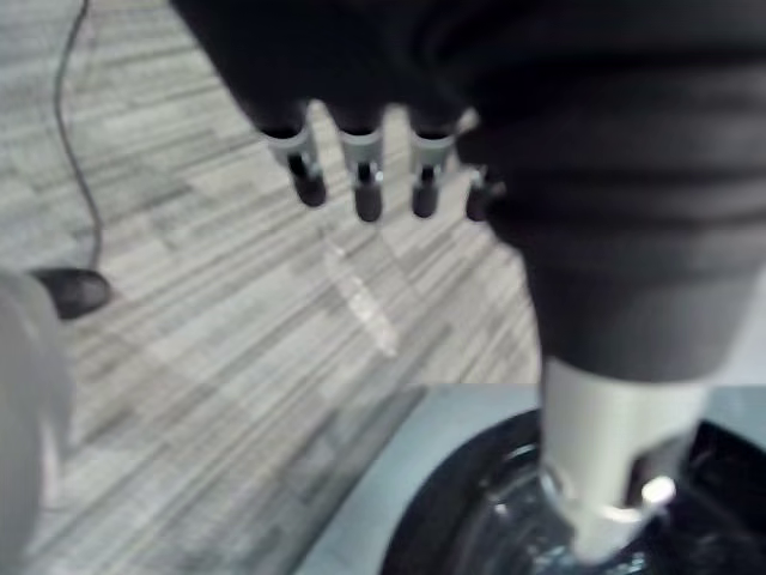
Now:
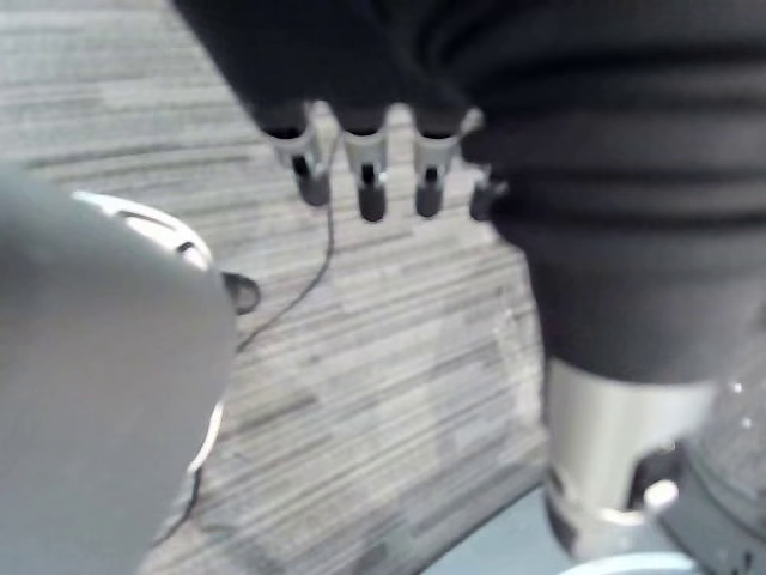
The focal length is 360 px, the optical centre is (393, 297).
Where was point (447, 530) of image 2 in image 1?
[339, 481]
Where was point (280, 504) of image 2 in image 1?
[125, 543]
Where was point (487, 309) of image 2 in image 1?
[317, 255]
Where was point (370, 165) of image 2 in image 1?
on the gripper
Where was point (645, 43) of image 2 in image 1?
on the gripper
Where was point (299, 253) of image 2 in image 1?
[38, 250]
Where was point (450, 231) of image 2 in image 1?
[246, 182]
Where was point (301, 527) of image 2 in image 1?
[162, 555]
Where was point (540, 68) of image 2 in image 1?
on the gripper
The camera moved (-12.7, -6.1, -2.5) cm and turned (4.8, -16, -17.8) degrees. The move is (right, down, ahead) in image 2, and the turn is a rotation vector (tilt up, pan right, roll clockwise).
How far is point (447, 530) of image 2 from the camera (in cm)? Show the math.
In image 1: (339, 481)
Lens distortion: small
Without the rotation = (339, 481) rotated by (-4.8, 16, 17.8) degrees = (379, 505)
Parallax in x = 379 - 447 = -68 px
Pixels from centre = 379 - 393 = -14 px
Depth = (focal length * move right - pixels from centre * move ahead) / parallax = (360 * (-12.7) - (-14) * (-2.5)) / (-68) = (-4572 - 35) / (-68) = -4607 / (-68) = 67.8 cm
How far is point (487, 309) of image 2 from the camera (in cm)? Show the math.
In image 1: (317, 255)
Lens distortion: small
Without the rotation = (317, 255) rotated by (-4.8, 16, 17.8) degrees = (429, 280)
Parallax in x = 429 - 487 = -58 px
Pixels from centre = 429 - 393 = 36 px
Depth = (focal length * move right - pixels from centre * move ahead) / parallax = (360 * (-12.7) - 36 * (-2.5)) / (-58) = (-4572 - (-90)) / (-58) = -4482 / (-58) = 77.3 cm
